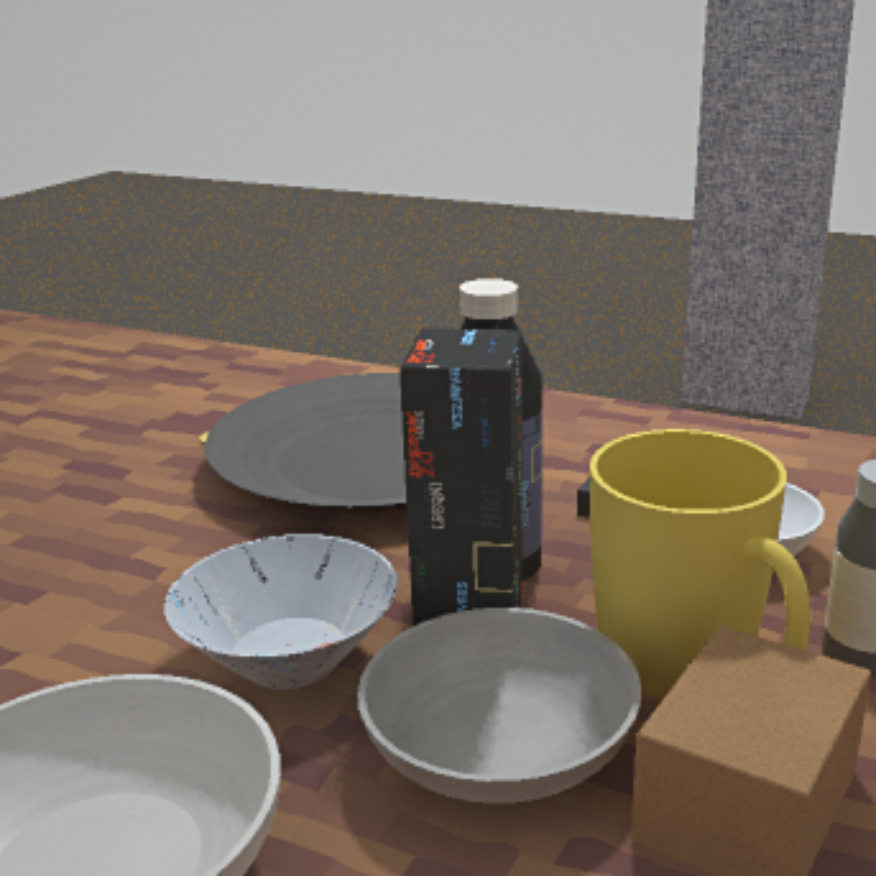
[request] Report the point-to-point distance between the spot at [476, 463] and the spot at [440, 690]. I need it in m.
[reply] 0.11 meters
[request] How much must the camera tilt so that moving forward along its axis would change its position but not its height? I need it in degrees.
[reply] 24°
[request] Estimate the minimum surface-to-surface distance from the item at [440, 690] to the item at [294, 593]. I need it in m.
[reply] 0.01 meters
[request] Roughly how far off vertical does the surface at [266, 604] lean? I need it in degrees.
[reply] 40°
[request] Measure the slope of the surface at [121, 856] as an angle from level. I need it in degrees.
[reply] 0°
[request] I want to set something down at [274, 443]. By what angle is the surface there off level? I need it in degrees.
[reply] 20°
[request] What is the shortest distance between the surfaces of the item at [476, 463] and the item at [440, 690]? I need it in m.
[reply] 0.01 meters
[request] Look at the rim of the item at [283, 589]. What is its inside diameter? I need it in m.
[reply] 0.11 meters
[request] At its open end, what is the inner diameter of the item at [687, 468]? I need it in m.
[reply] 0.09 meters
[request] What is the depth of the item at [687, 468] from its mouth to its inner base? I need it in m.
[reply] 0.10 meters
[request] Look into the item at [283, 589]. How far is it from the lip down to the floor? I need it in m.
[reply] 0.03 meters
